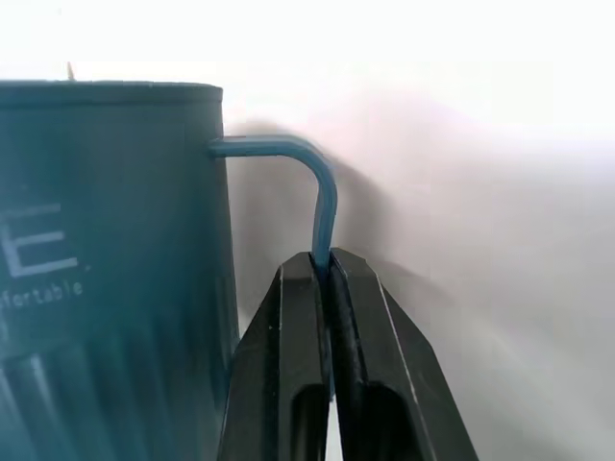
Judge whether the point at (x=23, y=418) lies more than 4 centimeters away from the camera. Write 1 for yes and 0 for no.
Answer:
1
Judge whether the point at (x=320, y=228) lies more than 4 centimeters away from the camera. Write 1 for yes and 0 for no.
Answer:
1
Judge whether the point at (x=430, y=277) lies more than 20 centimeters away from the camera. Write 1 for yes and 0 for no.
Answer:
0
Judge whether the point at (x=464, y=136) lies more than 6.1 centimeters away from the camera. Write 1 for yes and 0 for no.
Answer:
1
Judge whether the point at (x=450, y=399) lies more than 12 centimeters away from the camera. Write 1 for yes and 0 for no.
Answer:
0
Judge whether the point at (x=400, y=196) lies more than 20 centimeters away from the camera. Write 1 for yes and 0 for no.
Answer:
0
